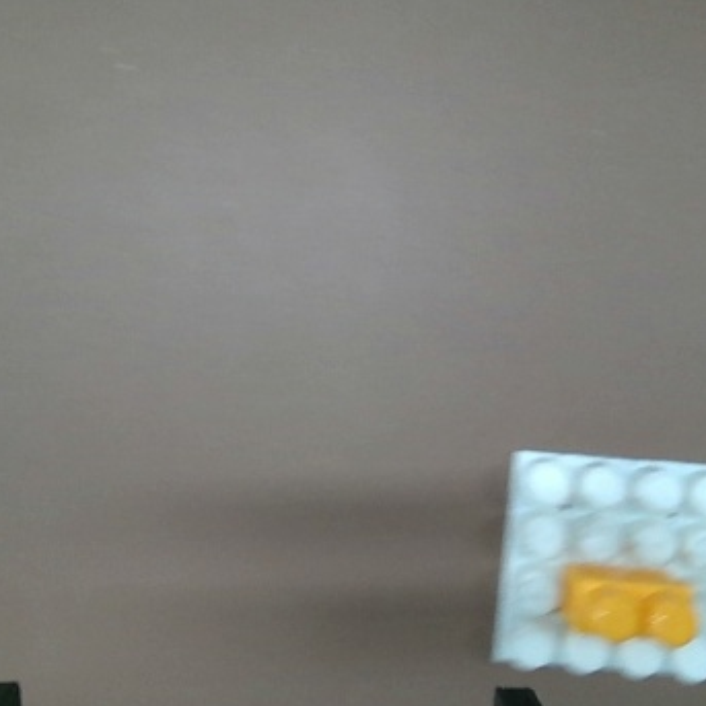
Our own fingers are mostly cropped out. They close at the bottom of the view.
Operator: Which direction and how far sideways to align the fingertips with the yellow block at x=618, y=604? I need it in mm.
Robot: I'd say 176 millimetres to the right.
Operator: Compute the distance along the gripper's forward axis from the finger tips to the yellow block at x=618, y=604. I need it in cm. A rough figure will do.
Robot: Roughly 26 centimetres ahead of the tips.
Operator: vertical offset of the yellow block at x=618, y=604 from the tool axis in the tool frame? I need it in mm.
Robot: Move 70 millimetres down.
